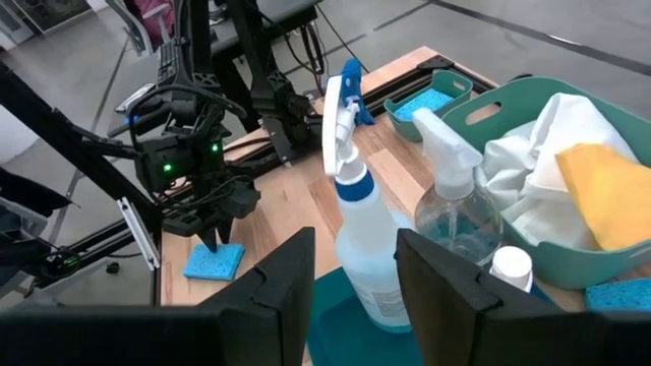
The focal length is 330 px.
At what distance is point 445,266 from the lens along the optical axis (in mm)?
75

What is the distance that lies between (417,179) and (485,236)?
278 mm

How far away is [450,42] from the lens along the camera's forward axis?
8.086 feet

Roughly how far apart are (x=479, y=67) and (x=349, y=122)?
2.259m

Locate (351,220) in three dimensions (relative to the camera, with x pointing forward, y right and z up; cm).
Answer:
(29.5, 2.3, -3.2)

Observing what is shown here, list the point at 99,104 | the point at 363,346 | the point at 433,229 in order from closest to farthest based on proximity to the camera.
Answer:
1. the point at 433,229
2. the point at 363,346
3. the point at 99,104

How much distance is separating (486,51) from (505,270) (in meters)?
2.422

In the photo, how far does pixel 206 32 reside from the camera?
48.9 centimetres

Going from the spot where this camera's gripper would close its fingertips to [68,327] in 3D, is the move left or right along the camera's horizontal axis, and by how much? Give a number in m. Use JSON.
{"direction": "left", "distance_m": 0.038}

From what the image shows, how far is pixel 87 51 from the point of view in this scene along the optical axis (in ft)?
15.842

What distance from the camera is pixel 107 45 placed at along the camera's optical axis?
4.755 metres

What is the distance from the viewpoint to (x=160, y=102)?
0.991m

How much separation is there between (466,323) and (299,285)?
0.035 m

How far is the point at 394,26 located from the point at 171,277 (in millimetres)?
2933

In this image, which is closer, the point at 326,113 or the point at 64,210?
the point at 326,113

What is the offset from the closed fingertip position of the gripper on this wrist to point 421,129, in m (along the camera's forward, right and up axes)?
(0.184, 0.075, 0.067)

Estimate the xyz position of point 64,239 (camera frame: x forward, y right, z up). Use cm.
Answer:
(233.4, -186.2, -39.3)

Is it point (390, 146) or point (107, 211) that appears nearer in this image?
point (390, 146)

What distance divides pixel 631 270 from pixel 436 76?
457 mm

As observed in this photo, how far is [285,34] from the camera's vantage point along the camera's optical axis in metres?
0.999

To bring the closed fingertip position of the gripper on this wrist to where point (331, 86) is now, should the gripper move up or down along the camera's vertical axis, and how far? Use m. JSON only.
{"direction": "up", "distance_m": 0.092}

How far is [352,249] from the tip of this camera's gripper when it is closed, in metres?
0.222

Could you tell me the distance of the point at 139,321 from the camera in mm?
34

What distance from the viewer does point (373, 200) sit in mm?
284

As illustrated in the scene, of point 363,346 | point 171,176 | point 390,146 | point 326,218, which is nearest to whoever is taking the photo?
point 363,346

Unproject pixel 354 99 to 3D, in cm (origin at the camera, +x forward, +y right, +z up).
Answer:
(26.2, 2.3, 6.8)

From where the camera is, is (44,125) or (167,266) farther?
(167,266)
